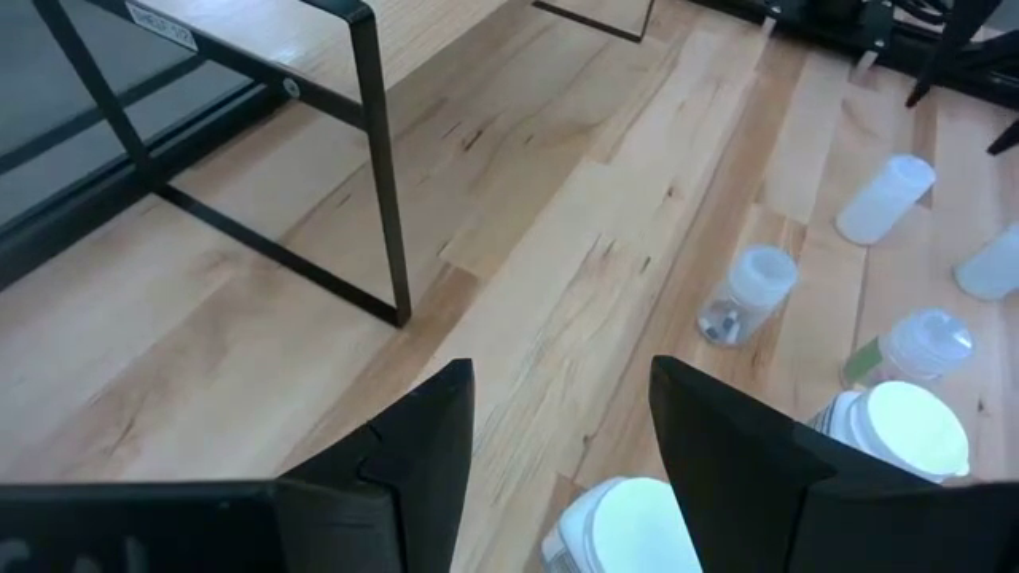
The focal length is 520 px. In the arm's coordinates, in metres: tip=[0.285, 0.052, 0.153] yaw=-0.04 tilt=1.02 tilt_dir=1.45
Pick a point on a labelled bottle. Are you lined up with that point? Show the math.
Labelled bottle: pixel (925, 347)
Where the gripper would land, going straight down: (492, 552)
Gap right in the image ≈ 0.214 m
Gap up in the image ≈ 0.087 m
Image right, in the arm's axes = (cos(yaw), sin(yaw)) = (cos(-0.04), sin(-0.04)) = (0.999, -0.040)
Image up, in the arm's axes = (-sin(yaw), cos(yaw)) = (0.040, 0.999)
Move = gap right * image right + gap up * image up = 0.214 * (0.999, -0.040) + 0.087 * (0.040, 0.999) = (0.217, 0.078) m
Target = tip + move = (0.285, 0.052) + (0.217, 0.078) = (0.502, 0.130) m
Distance to move = sqrt(0.217^2 + 0.078^2) = 0.231 m
Lined up (within 0.02 m)? 0.231 >= 0.02, so no
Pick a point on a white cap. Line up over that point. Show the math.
White cap: pixel (761, 271)
Where the gripper would land, going straight down: (492, 552)
Gap right in the image ≈ 0.136 m
Gap up in the image ≈ 0.128 m
Image right, in the arm's axes = (cos(yaw), sin(yaw)) = (cos(-0.04), sin(-0.04)) = (0.999, -0.040)
Image up, in the arm's axes = (-sin(yaw), cos(yaw)) = (0.040, 0.999)
Move = gap right * image right + gap up * image up = 0.136 * (0.999, -0.040) + 0.128 * (0.040, 0.999) = (0.141, 0.122) m
Target = tip + move = (0.285, 0.052) + (0.141, 0.122) = (0.426, 0.174) m
Distance to move = sqrt(0.141^2 + 0.122^2) = 0.186 m
Lined up before the move (within 0.02 m)? 0.186 >= 0.02, so no
